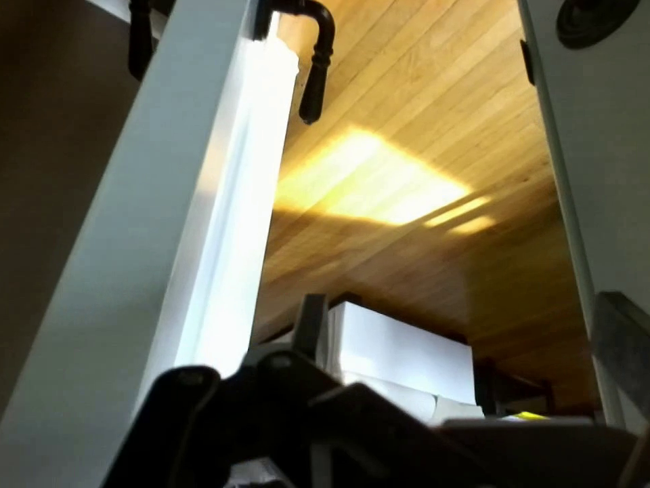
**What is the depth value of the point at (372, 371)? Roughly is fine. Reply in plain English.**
Along the camera's viewing axis, the point at (372, 371) is 3.0 m out.

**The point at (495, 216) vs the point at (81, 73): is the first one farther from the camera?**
yes

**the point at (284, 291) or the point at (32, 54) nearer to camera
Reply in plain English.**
In the comparison between the point at (284, 291) and the point at (32, 54), the closer to the camera is the point at (32, 54).

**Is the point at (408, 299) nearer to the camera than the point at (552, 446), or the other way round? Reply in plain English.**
Of the point at (552, 446) and the point at (408, 299), the shallower in depth is the point at (552, 446).

